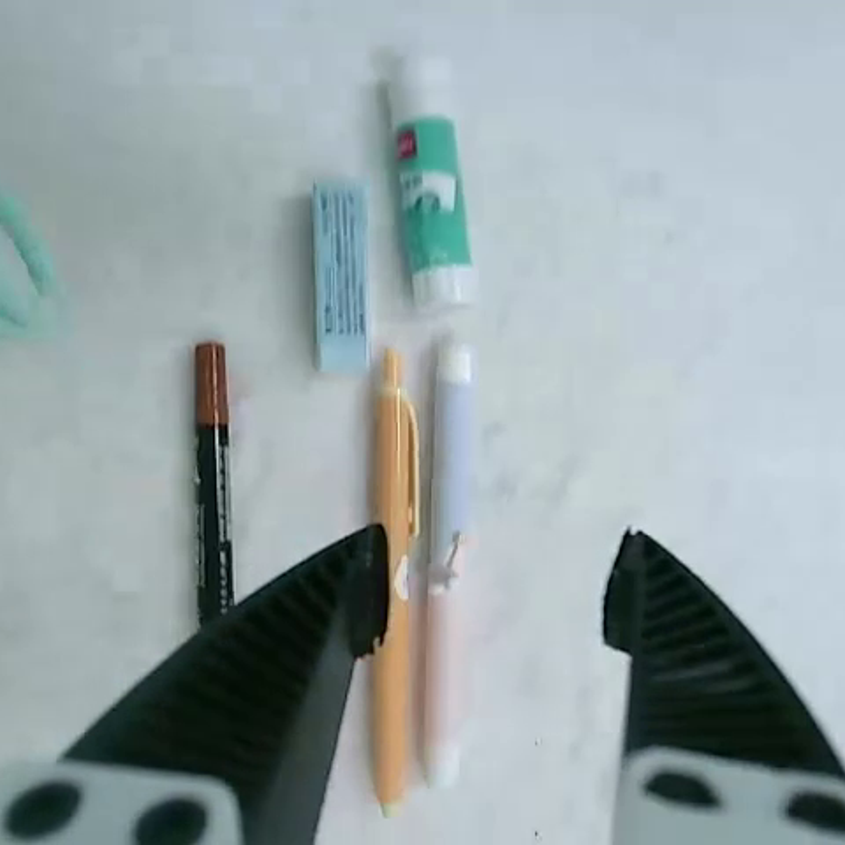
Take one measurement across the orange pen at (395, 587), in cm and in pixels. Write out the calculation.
Actual size ~ 14.9 cm
Endpoints: (394, 807), (397, 354)
Size in the image = sqrt((397 - 394)**2 + (807 - 354)**2) = 453 px
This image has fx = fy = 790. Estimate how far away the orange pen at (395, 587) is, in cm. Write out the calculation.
Distance = focal length * actual size / size in the image = 790 * 14.9 / 453 = 26.0 cm
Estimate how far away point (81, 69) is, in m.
0.250
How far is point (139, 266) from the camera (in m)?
0.251
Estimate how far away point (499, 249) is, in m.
0.277
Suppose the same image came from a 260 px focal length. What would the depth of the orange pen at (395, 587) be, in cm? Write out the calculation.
Distance = focal length * actual size / size in the image = 260 * 14.9 / 453 = 8.6 cm
